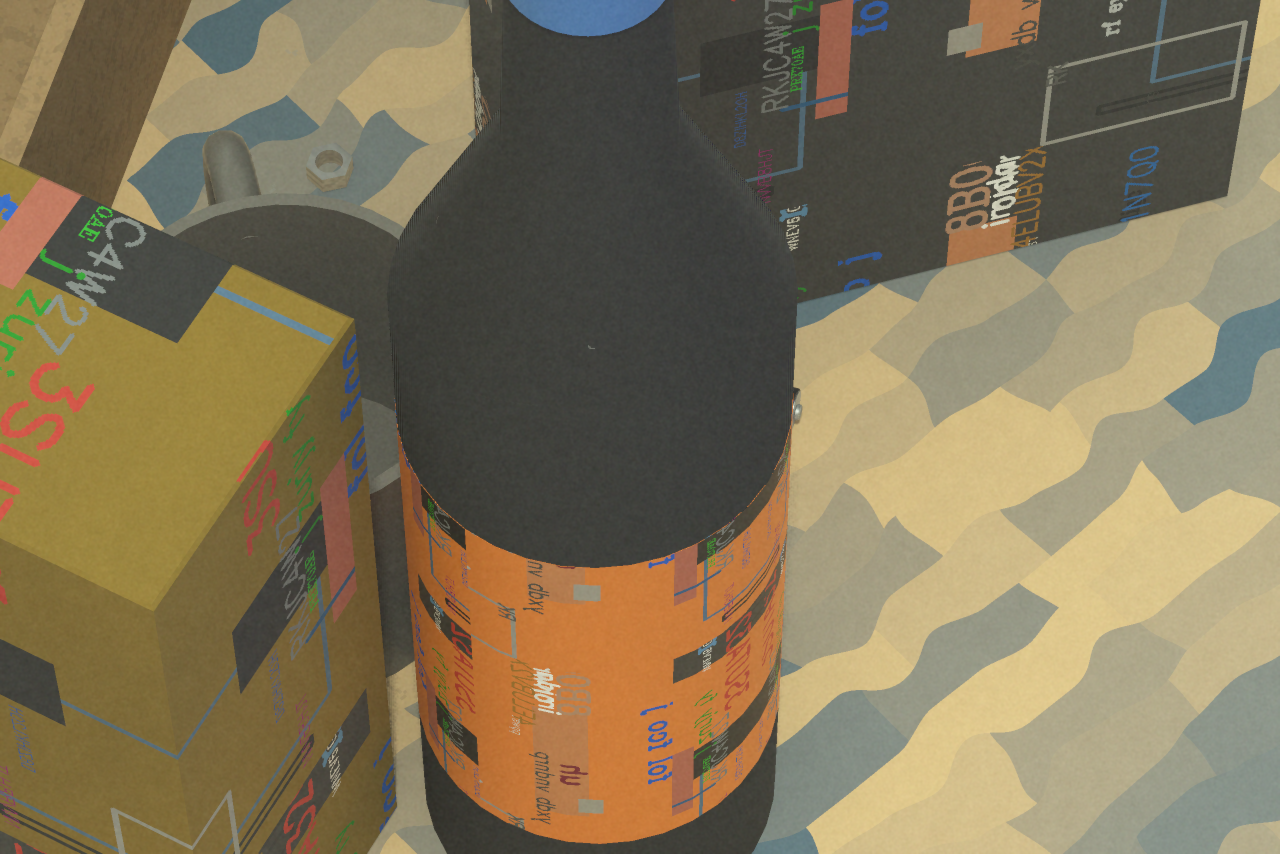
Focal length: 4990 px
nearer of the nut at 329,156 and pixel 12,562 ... pixel 12,562
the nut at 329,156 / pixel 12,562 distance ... 29 cm
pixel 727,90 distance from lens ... 107 cm
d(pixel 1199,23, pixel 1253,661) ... 14 cm
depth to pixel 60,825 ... 98 cm
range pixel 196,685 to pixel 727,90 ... 21 cm
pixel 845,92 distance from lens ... 108 cm
